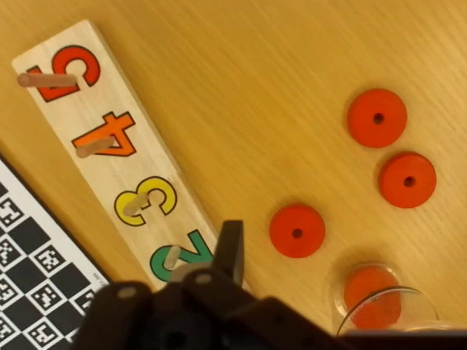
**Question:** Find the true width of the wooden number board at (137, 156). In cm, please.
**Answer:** Looks like 5.5 cm.

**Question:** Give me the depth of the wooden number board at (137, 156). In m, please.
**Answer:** The depth is 0.267 m.

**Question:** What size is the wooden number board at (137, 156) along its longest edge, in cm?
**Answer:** 16.1 cm end to end.

